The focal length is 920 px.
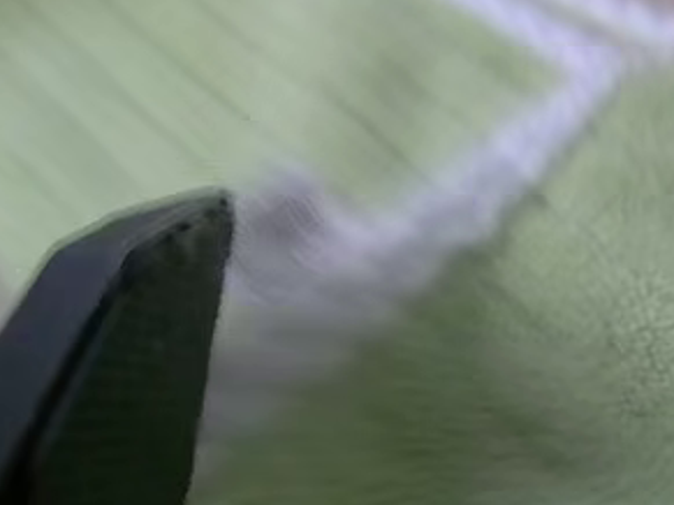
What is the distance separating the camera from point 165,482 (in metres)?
0.083

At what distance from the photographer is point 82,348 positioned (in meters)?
0.068

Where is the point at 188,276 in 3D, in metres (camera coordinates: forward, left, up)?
(0.089, 0.014, -0.002)

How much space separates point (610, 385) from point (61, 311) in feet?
0.231

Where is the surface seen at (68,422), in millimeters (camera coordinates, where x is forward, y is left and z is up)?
(65, 18, -11)

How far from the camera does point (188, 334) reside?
89 mm

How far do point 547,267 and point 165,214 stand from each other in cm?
5.7

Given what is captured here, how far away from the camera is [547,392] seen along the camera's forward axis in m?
0.118

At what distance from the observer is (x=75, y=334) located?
69 millimetres

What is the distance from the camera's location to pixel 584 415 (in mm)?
115

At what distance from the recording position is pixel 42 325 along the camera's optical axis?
0.071m

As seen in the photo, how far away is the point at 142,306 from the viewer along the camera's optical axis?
77mm

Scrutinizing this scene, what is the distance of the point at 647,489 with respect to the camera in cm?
10.8

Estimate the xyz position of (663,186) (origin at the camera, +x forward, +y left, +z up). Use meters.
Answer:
(0.125, -0.046, 0.009)
